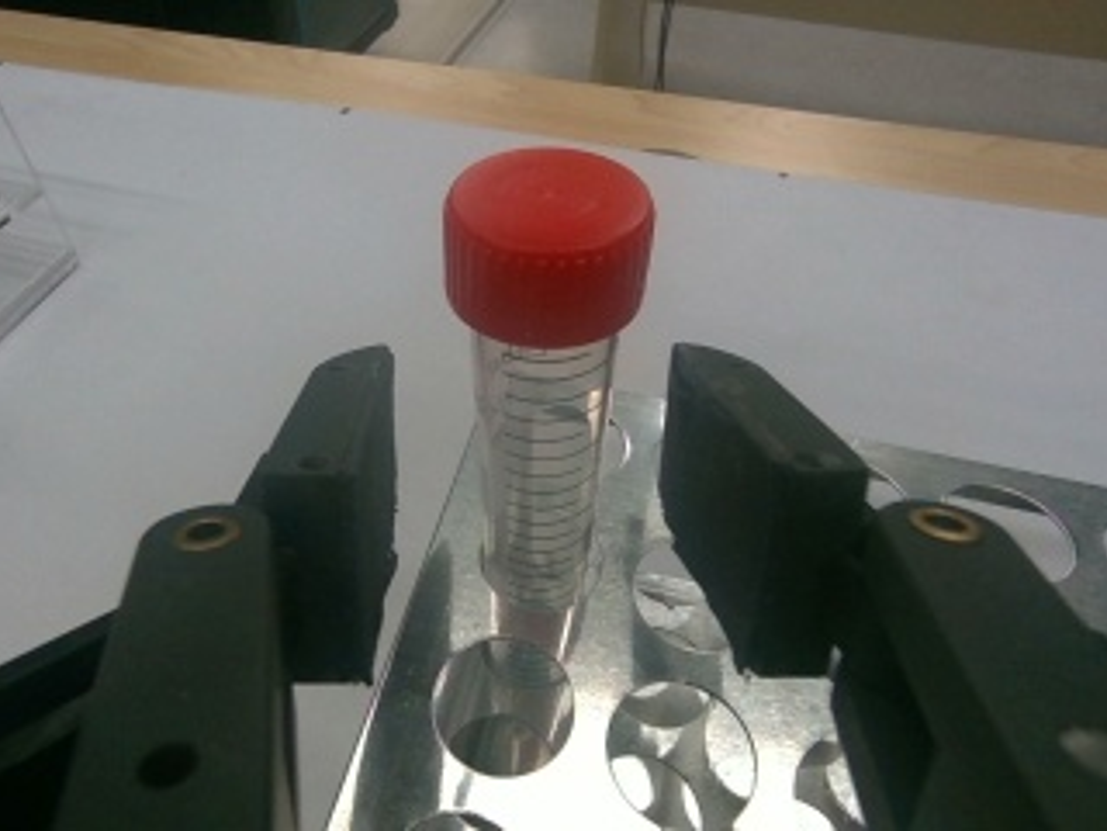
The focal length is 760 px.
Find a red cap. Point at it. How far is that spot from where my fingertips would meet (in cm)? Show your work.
Where the fingertips would meet: at (536, 459), depth ≈ 11.2 cm
Red cap: at (551, 216), depth ≈ 7.1 cm
Forward = object depth - fingertip depth = 7.1 - 11.2 = -4.1 cm
Right of the fingertips ≈ -0.2 cm
Down from the fingertips ≈ -2.5 cm
Distance = sqrt(forward^2 + right^2 + down^2) = sqrt((-4.1)^2 + (-0.2)^2 + (-2.5)^2) = 4.8 cm
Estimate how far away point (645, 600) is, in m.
0.109
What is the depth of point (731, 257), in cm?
28.1
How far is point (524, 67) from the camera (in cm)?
192.6
